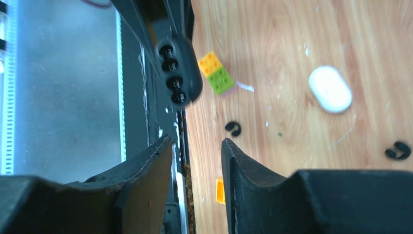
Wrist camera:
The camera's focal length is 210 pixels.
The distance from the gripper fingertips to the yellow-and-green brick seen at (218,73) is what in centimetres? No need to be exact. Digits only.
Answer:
19
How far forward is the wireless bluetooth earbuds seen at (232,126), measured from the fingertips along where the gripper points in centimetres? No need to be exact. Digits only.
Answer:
12
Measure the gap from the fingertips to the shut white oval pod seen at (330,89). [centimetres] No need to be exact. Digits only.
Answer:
23
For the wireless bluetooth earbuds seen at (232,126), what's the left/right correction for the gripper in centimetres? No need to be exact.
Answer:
right by 5
